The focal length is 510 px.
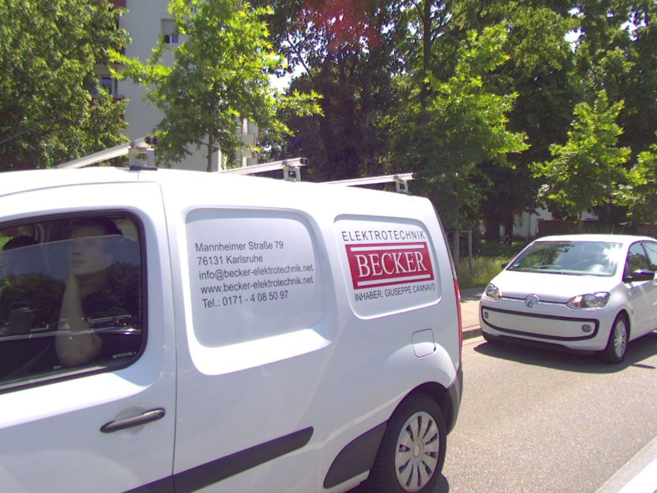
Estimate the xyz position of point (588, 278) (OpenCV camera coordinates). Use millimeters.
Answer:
(3099, 365, 6698)

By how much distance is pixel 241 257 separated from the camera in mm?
2151

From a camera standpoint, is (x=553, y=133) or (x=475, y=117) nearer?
(x=475, y=117)

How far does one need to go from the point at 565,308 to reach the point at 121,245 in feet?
18.8

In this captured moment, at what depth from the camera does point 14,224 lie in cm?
156

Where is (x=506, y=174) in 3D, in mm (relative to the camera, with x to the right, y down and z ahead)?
(8437, -3387, 26041)

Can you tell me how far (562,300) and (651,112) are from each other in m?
32.7

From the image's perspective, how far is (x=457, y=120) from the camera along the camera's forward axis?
1359cm

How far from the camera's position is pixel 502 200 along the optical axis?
2994 centimetres

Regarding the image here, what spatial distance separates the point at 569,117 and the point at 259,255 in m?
25.8

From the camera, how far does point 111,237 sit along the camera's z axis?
2010mm

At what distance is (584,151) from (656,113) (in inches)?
777

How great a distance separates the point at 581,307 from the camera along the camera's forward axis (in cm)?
637

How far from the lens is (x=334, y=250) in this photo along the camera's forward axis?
102 inches

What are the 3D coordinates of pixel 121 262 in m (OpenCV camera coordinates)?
(-0.80, 0.06, 1.90)

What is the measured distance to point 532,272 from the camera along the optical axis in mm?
7184

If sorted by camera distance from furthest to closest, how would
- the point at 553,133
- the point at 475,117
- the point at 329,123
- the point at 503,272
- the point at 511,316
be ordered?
1. the point at 553,133
2. the point at 329,123
3. the point at 475,117
4. the point at 503,272
5. the point at 511,316

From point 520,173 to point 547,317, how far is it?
21.4m

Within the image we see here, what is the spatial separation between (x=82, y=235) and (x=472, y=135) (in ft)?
39.4

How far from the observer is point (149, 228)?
188 centimetres

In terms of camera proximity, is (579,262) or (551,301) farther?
(579,262)

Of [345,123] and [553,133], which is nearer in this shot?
[345,123]

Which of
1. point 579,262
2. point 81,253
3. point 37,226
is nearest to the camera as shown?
point 37,226
